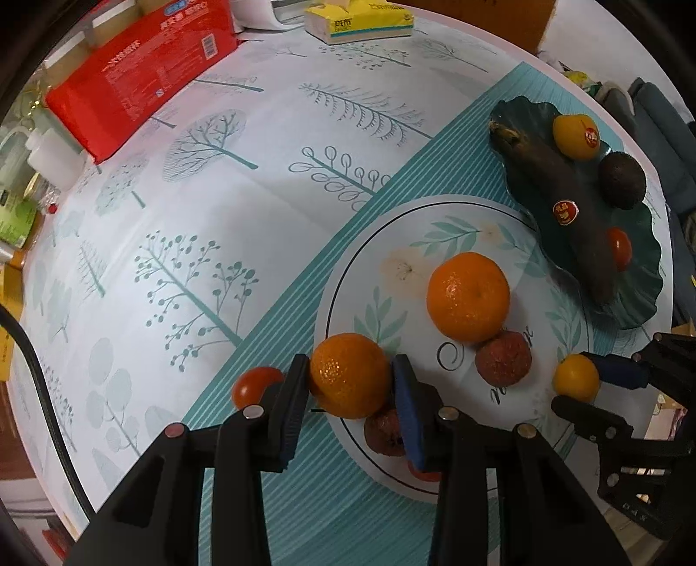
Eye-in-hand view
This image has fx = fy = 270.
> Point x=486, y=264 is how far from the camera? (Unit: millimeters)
117 millimeters
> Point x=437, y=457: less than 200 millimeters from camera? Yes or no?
yes
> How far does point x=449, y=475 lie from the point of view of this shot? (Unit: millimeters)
52 millimeters
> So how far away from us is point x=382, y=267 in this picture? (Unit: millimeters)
154 millimeters
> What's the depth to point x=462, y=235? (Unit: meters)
0.158 meters
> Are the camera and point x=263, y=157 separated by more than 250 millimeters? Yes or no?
no
